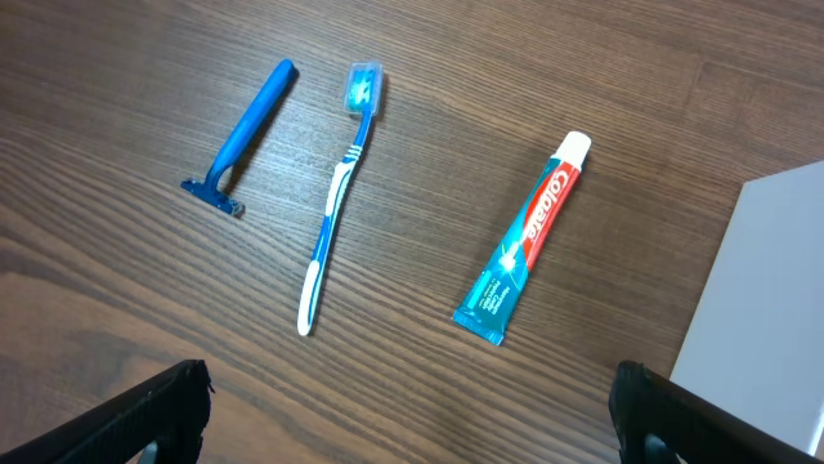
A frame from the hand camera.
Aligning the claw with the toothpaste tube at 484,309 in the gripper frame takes 0.046 metres right and 0.088 metres down.
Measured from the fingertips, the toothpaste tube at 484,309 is 0.176 metres away.
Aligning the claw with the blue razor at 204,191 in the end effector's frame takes 0.139 metres left and 0.025 metres down.
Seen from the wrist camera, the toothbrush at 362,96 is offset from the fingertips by 0.033 metres left.
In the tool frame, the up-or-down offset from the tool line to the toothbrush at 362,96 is 0.031 metres up.
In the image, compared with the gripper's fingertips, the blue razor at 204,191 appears higher.
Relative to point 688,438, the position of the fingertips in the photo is higher.
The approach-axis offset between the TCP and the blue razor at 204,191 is 0.191 metres.
